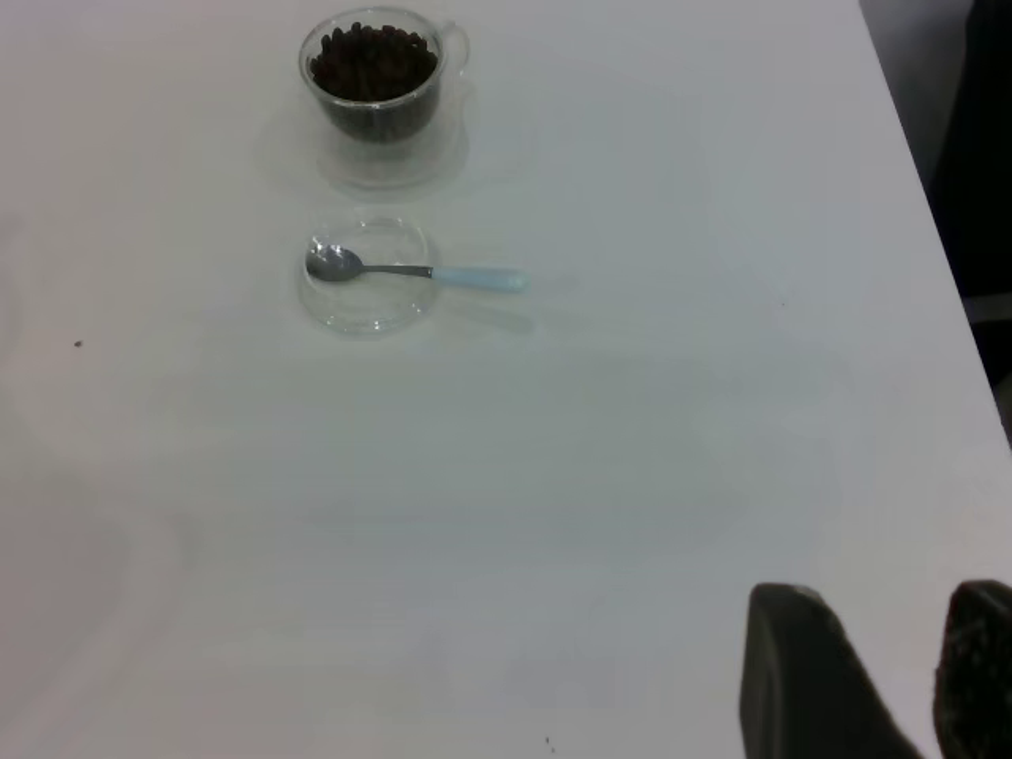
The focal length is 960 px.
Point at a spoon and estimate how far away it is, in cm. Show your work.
Position in the image: (328, 261)
Opposite edges: (305, 259), (521, 290)
Apparent size = sqrt((521 - 305)^2 + (290 - 259)^2) = 218 px
True size: about 13.2 cm
Depth = focal length * true size / apparent size = 960 * 13.2 / 218 = 58.1 cm
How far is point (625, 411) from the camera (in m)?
0.529
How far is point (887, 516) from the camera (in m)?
0.493
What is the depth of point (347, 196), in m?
0.617
